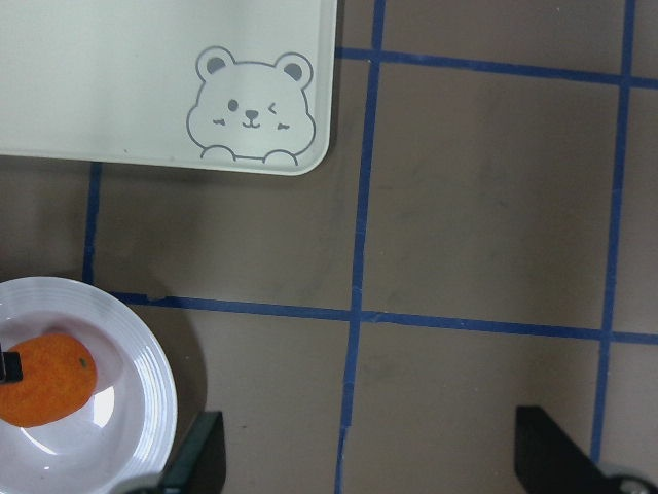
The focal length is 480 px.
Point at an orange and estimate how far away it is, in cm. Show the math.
Location: (58, 383)
Opposite edges: (48, 334), (48, 422)
Apparent span = 422 - 334 = 88 px
Physical span ~ 6.8 cm
Distance = focal length * physical span / apparent span = 480 * 6.8 / 88 = 37.1 cm
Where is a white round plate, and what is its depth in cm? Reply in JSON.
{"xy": [115, 442], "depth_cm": 42.5}
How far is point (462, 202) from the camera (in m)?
0.442
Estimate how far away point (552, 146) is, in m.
0.443
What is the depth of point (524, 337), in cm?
44.6
